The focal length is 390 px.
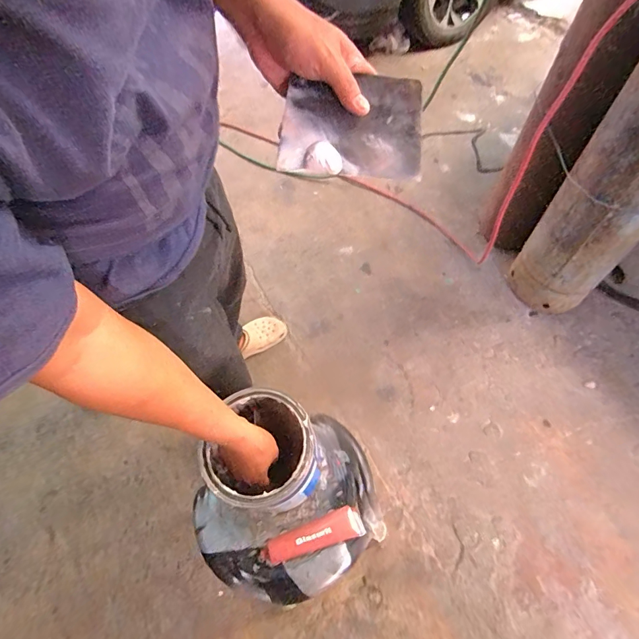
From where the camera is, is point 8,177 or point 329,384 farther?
point 329,384

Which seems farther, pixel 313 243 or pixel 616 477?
pixel 313 243

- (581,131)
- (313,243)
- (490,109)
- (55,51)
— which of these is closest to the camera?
(55,51)

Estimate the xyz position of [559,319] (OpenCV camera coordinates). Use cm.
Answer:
(84.2, -0.1, 138.5)

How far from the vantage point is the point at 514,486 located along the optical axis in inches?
43.62

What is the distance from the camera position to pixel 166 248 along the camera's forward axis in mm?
493

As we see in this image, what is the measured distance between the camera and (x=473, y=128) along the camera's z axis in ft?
6.445

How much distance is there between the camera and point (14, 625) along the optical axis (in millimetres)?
999

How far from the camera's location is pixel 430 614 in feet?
3.186

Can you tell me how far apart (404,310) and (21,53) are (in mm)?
1313

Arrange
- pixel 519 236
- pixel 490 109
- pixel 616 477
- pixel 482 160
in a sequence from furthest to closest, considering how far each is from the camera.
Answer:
pixel 490 109 → pixel 482 160 → pixel 519 236 → pixel 616 477

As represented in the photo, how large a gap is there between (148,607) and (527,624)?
93.9 cm

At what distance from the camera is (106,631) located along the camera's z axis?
3.221ft

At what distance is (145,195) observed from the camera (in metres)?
0.362

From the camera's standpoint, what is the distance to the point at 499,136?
1847 mm

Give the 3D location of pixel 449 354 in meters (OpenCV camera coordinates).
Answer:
(0.434, 0.116, 1.320)

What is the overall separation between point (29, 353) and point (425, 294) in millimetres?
1322

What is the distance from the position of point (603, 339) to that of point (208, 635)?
57.20 inches

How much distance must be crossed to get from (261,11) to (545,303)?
132.6 cm

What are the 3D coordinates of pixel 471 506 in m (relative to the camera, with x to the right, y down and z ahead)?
(0.414, 0.510, 1.075)

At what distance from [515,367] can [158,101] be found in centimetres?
129.3

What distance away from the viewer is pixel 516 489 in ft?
3.625

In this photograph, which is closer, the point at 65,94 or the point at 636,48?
the point at 65,94
